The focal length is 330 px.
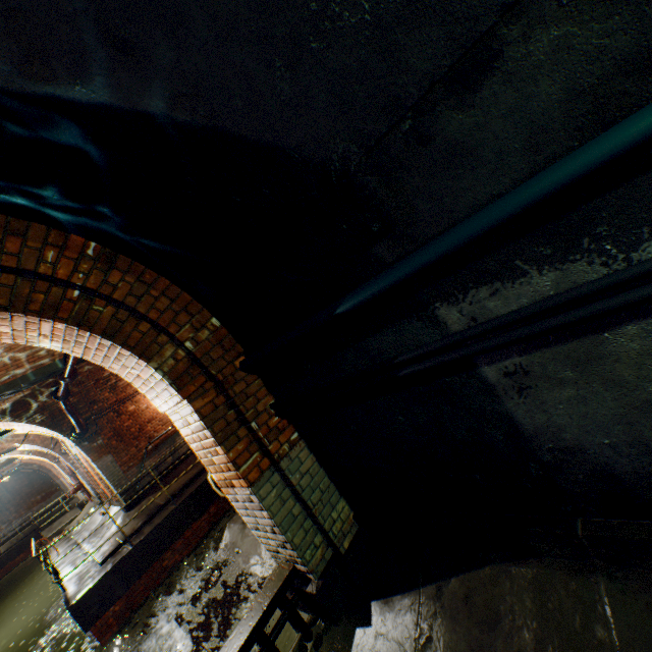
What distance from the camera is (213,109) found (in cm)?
172

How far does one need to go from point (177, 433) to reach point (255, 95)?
40.9 ft

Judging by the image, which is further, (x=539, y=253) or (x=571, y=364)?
(x=571, y=364)

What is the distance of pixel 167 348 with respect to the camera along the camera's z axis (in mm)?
2908

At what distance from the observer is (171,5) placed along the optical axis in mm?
1379

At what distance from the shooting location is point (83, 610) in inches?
286

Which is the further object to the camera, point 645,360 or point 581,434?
point 581,434

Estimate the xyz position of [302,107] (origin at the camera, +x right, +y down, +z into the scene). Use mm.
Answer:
(-119, -1083, 1616)

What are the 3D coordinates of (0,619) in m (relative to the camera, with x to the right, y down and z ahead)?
(-21.78, 19.67, 21.81)

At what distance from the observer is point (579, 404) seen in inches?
68.6

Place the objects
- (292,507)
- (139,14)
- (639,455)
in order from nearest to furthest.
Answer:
(139,14), (639,455), (292,507)

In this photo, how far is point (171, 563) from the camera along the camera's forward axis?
8.59 metres

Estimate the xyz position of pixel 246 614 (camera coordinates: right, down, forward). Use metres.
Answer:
(-0.73, 2.63, 2.96)

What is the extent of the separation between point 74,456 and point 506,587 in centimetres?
1542

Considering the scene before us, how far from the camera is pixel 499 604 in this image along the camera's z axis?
2.21 metres

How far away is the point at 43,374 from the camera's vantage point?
20.5 ft

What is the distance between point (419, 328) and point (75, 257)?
2.68 metres

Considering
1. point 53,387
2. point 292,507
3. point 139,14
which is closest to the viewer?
point 139,14

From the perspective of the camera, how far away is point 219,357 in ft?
9.98

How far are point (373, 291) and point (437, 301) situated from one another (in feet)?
1.24

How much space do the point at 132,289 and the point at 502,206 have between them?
277 cm

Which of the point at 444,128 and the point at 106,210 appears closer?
the point at 444,128

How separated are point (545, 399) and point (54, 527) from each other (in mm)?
27051
